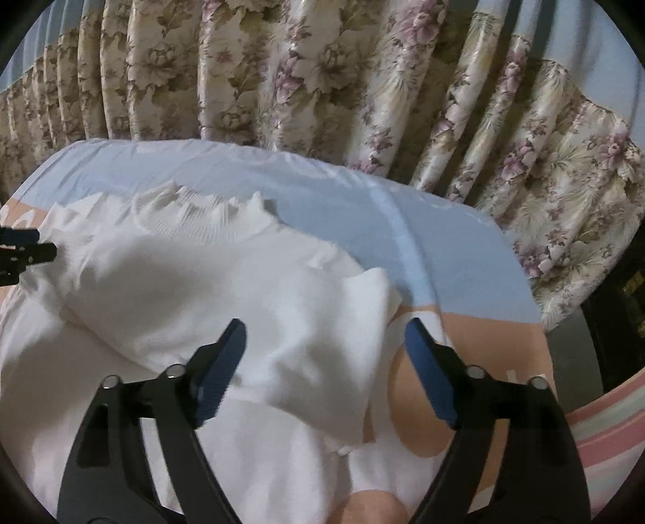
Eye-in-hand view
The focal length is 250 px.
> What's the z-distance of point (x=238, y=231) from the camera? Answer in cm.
24.5
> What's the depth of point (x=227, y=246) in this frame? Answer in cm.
23.1
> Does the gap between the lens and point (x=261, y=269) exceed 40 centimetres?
No.
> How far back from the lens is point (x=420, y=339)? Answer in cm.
9.6
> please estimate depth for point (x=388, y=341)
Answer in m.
0.200
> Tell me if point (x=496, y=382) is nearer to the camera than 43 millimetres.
No.
